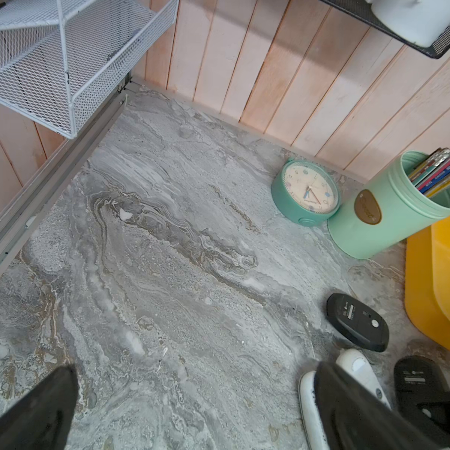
Q: My fingers vs the green clock: how far apart, left to right? Tell me briefly.
A: About 19.9 cm right, I think.
Q: For this image, determine the depth of the green clock. Tell me briefly.
A: Somewhere near 45.7 cm.
